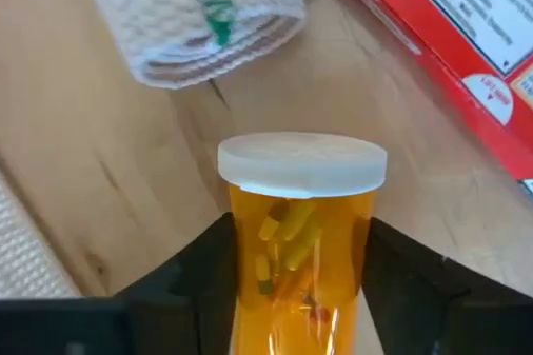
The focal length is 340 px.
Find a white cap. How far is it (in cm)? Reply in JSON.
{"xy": [301, 165], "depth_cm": 7.9}
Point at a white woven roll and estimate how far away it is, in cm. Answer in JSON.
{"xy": [202, 28], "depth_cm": 8.1}
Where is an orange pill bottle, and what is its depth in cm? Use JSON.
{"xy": [297, 251], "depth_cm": 8.5}
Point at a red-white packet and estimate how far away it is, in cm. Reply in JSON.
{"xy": [496, 81], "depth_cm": 9.2}
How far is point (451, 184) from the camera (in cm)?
12.4
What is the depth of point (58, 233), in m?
0.146
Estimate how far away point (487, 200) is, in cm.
12.3
